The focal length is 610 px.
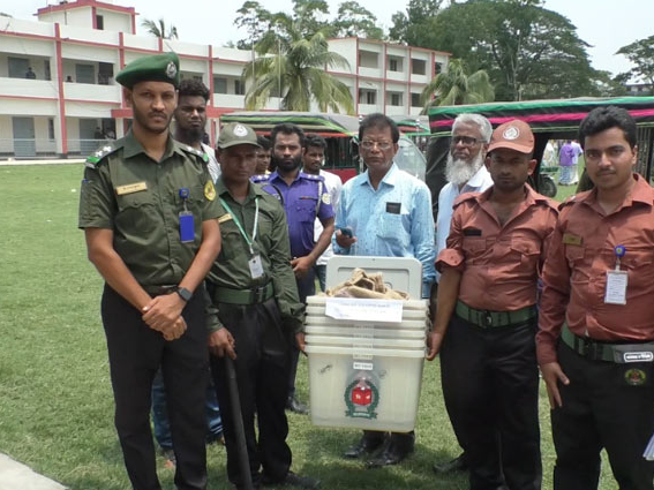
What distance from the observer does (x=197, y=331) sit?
2.81 metres

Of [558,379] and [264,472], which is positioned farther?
[264,472]

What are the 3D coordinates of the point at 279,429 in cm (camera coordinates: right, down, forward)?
(-26, 101, 336)

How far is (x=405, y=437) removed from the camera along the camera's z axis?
374 centimetres

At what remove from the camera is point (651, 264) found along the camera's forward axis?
2.32 m

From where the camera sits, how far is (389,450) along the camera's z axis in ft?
12.2

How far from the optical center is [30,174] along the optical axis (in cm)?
2483

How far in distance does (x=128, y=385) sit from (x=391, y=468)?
66.8 inches

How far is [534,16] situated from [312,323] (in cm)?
6450

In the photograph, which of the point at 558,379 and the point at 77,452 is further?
the point at 77,452

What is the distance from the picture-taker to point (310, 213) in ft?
14.1

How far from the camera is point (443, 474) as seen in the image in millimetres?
3563

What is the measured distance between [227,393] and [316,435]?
1.13 meters

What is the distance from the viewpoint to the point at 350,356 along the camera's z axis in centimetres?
278

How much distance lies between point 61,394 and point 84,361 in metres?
0.71

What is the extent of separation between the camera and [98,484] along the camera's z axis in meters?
3.48

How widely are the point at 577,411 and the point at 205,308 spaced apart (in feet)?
5.62

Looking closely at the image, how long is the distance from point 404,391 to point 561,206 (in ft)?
3.59

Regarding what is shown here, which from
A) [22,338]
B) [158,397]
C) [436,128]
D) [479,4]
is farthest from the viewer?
[479,4]

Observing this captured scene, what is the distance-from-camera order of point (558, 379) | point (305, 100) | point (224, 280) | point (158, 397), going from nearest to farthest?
point (558, 379) < point (224, 280) < point (158, 397) < point (305, 100)

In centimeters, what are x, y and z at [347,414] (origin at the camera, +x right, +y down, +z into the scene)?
(10, 78, 281)

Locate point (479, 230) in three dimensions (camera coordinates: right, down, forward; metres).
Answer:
(0.74, -0.07, 2.94)

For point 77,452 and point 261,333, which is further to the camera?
point 77,452
